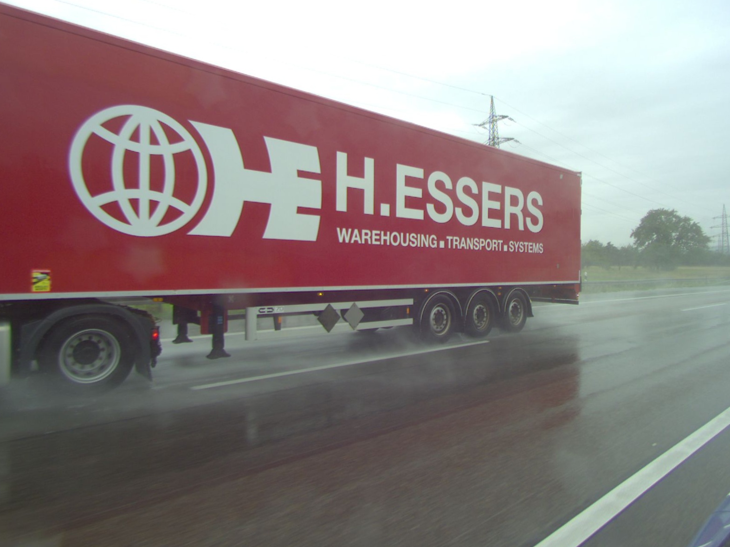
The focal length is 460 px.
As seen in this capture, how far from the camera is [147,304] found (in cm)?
739

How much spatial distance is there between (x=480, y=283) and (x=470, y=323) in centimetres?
84

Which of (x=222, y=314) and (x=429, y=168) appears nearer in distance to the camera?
(x=222, y=314)

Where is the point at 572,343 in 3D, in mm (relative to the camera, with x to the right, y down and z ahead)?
(3929, 1264, 8640)

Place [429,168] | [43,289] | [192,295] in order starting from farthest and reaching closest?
[429,168], [192,295], [43,289]

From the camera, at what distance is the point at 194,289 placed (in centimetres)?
587

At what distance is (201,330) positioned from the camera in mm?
6227

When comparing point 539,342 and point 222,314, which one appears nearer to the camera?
point 222,314

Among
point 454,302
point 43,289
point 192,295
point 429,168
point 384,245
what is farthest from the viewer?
point 454,302

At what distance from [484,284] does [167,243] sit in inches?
248

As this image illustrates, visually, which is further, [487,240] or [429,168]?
[487,240]

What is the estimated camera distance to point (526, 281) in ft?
34.8

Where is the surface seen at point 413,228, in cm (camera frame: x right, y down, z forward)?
(88, -79, 830)

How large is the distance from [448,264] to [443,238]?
51 centimetres

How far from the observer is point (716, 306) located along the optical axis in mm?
17847

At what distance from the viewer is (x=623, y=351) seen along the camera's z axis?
26.6ft

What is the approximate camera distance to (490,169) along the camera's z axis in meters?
9.73

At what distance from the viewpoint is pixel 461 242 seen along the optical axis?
360 inches

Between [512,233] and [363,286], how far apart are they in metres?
4.39

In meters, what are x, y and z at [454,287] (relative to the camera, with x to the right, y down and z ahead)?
(1.79, 0.26, 9.11)

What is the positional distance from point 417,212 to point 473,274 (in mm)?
1946

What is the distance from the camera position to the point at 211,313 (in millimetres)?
8132

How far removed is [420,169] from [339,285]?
8.90 feet
